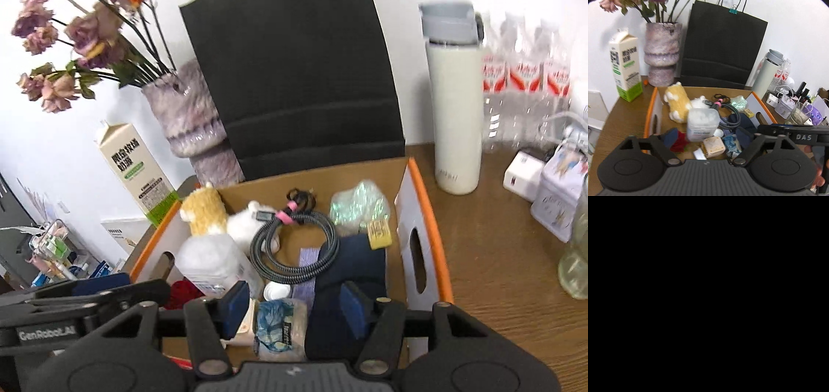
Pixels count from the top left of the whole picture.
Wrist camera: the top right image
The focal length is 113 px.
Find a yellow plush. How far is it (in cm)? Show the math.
Pixel: (678, 104)
Endpoints: (671, 85), (684, 123)
Span in pixels = √((684 − 671)² + (123 − 85)²) = 40 px
Actual span ≈ 10.1 cm
Distance = focal length × actual span ÷ span in pixels = 113 × 10.1 ÷ 40 = 28.5 cm
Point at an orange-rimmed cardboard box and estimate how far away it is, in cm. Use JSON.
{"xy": [649, 114], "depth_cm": 21.3}
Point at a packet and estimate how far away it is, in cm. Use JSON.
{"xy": [730, 144], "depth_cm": 23.9}
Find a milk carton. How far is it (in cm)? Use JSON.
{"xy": [625, 66], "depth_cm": 24.4}
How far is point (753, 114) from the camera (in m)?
0.326
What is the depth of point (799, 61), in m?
0.482
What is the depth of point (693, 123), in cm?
21.9
